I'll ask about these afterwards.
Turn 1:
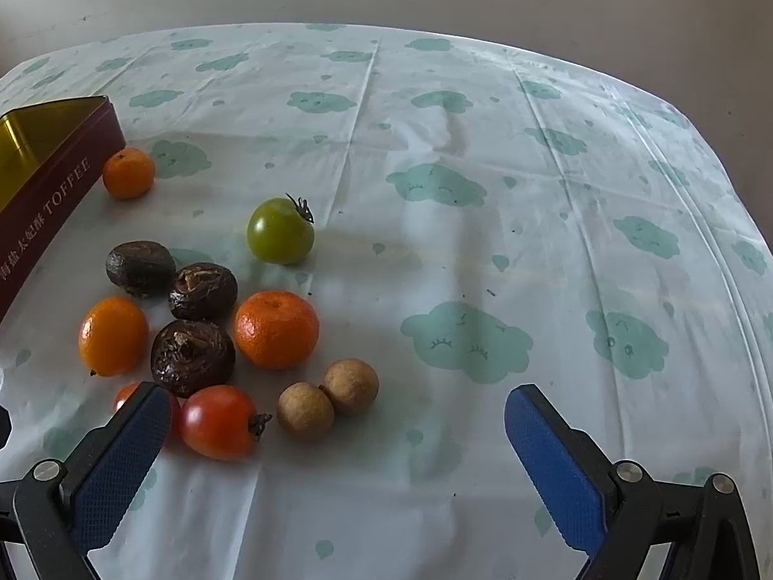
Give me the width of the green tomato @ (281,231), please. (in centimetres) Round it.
4 centimetres
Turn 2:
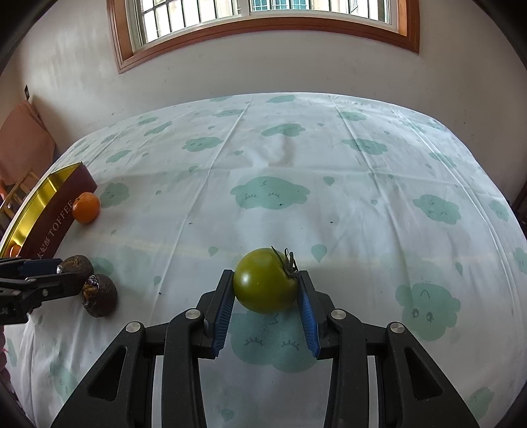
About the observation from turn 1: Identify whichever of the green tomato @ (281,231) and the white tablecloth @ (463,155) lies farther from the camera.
the white tablecloth
